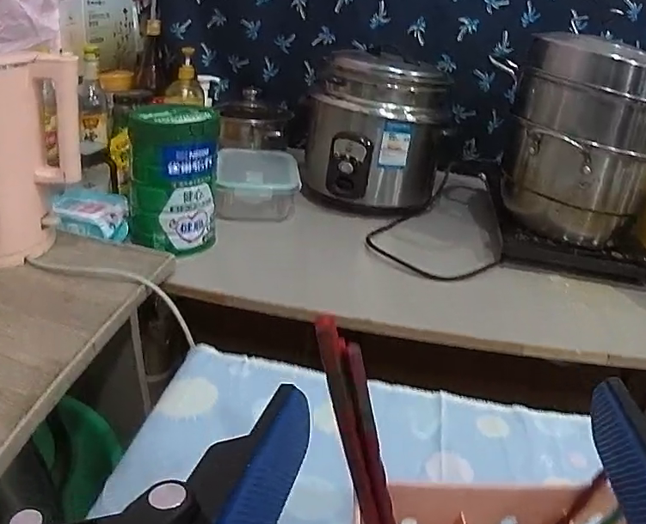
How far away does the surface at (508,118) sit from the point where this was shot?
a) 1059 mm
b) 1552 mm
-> a
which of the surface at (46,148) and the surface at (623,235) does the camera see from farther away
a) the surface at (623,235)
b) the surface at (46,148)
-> a
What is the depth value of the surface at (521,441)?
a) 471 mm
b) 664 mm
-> a
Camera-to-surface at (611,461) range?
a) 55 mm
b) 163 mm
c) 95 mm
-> c
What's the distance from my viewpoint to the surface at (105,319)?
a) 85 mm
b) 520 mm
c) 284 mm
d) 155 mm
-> b
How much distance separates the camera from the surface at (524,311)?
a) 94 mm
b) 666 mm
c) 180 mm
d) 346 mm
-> b
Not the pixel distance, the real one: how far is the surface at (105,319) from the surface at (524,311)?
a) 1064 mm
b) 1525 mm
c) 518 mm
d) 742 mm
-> c
